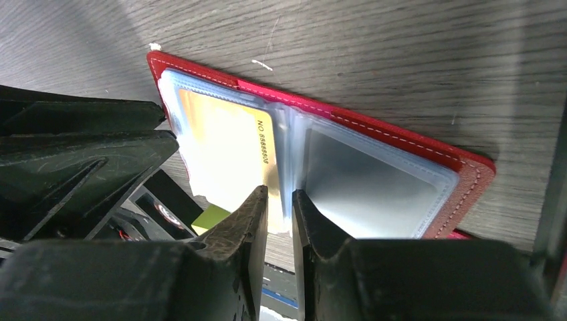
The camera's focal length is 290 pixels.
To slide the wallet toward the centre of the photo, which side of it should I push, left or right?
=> right
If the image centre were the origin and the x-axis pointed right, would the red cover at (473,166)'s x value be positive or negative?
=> positive
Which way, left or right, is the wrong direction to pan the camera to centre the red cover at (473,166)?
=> left
